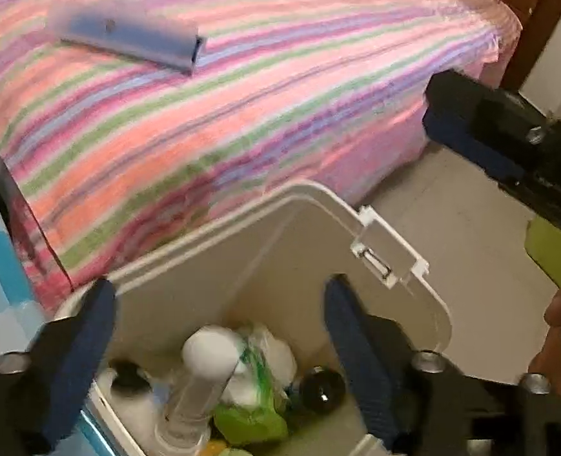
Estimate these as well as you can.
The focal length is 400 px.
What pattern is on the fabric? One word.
Stripes
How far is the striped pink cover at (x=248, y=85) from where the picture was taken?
35.7 centimetres
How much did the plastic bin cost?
Can't tell from the photo.
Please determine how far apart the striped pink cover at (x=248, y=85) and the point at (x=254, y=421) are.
29.6 centimetres
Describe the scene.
A pale plastic bin holding a jumble of items, including a clear bottle-like object with a white top and something green, sits beside a surface covered in colourful striped fabric. A pale blue object lies on the fabric, and dark, blurry gripper parts show at the edges of the view. A plain light floor is visible to the right.
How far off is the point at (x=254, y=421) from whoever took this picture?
29.0 centimetres
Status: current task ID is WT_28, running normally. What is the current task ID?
The current task ID is WT_28.
